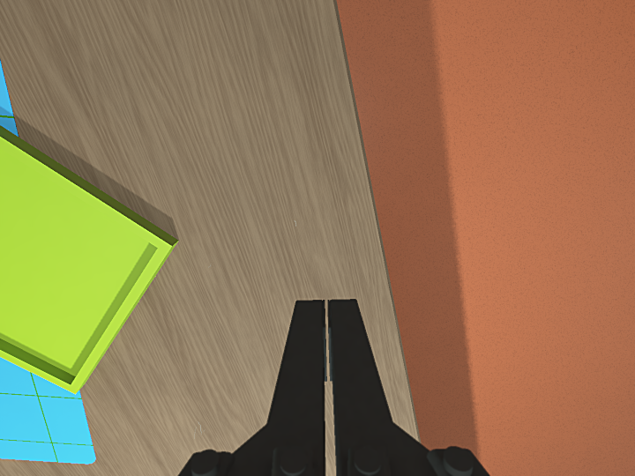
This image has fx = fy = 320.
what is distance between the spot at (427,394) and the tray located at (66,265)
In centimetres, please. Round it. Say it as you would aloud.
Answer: One hundred twenty-two centimetres
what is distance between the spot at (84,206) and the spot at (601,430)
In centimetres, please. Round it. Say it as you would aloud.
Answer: One hundred seventy-five centimetres
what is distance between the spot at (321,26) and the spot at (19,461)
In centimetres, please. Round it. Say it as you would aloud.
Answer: Forty-seven centimetres
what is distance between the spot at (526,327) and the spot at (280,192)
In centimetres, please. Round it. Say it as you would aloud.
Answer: One hundred fourteen centimetres
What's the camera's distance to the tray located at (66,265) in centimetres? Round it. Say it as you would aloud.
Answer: Twenty-four centimetres
